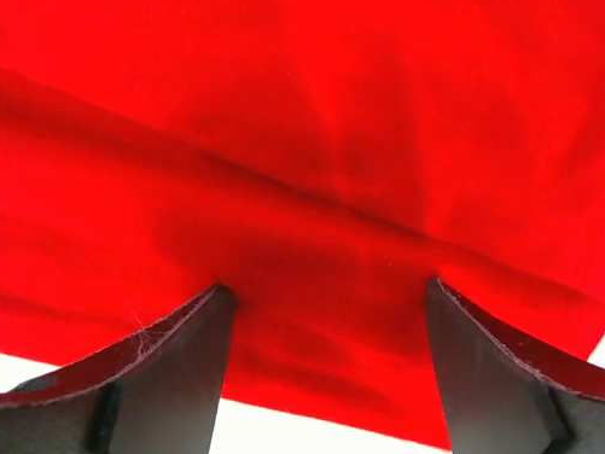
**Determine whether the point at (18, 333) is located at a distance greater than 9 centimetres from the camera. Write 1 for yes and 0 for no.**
1

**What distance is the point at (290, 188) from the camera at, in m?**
The point at (290, 188) sits about 0.140 metres away.

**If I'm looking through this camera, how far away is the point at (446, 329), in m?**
Its depth is about 0.121 metres.

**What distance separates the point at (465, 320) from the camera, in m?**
Around 0.105 metres.

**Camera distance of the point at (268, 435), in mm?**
Depth: 167 millimetres.

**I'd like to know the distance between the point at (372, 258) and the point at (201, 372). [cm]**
roughly 6.0 centimetres

